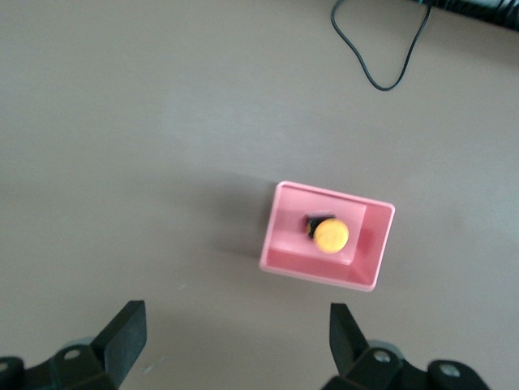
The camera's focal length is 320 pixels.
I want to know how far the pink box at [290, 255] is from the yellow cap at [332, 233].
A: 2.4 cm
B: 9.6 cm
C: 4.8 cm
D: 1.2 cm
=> B
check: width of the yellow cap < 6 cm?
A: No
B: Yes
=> B
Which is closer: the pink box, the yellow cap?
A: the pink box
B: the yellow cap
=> B
